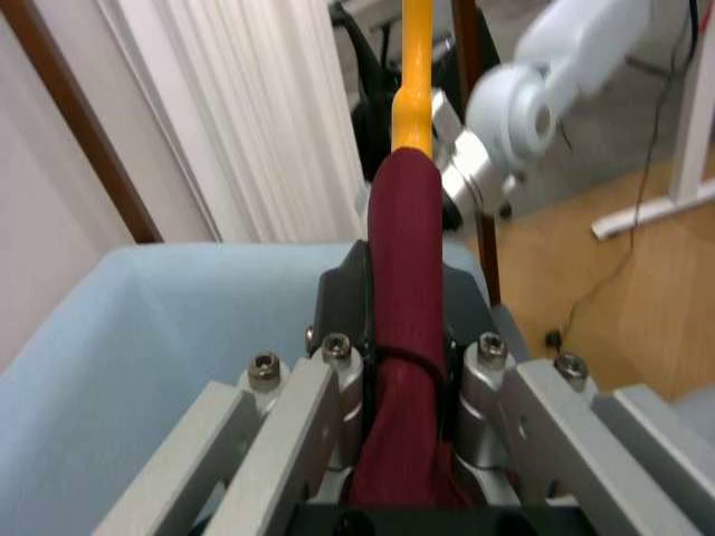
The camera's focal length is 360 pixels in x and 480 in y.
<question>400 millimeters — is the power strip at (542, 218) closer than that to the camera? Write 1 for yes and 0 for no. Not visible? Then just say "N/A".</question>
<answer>N/A</answer>
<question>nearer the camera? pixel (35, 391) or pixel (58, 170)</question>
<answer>Pixel (35, 391).</answer>
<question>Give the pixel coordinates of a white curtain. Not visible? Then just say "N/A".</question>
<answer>(257, 111)</answer>
